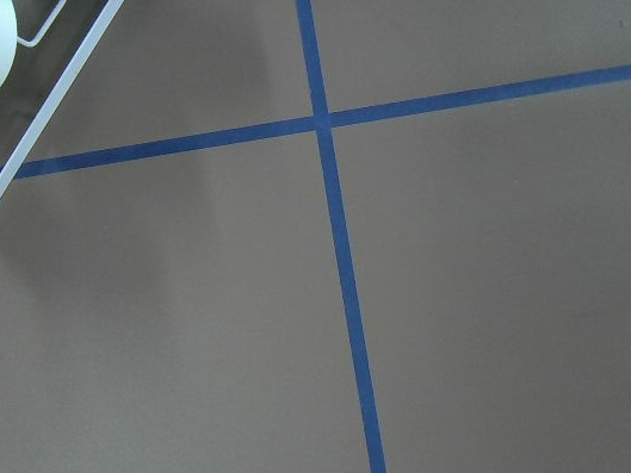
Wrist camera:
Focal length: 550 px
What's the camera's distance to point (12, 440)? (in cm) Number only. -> 36.3
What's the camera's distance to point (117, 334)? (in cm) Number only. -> 36.6
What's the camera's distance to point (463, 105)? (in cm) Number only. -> 37.1
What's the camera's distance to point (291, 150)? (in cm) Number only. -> 36.9
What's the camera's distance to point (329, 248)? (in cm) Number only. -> 36.8
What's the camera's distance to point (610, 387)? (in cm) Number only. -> 36.8
